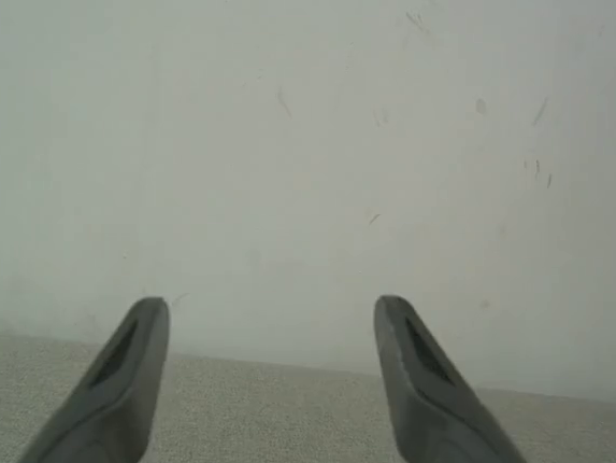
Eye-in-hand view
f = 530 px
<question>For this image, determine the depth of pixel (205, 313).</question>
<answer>23.5 inches</answer>
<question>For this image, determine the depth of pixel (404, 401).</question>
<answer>3.2 inches</answer>
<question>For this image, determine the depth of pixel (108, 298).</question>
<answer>22.9 inches</answer>
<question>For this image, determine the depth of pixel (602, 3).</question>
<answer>20.3 inches</answer>
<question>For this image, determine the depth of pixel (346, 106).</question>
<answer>20.9 inches</answer>
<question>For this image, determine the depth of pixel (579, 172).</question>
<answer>22.5 inches</answer>
